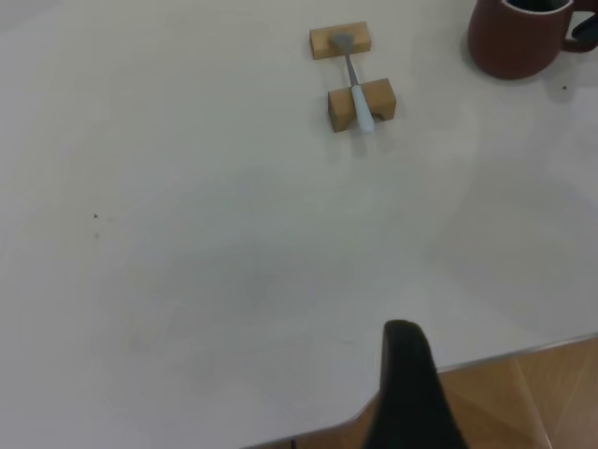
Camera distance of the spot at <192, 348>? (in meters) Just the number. 0.475
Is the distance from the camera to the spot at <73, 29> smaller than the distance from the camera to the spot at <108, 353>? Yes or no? No
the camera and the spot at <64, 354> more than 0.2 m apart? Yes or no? Yes
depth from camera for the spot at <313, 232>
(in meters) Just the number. 0.517
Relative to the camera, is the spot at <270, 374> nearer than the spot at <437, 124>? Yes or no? Yes
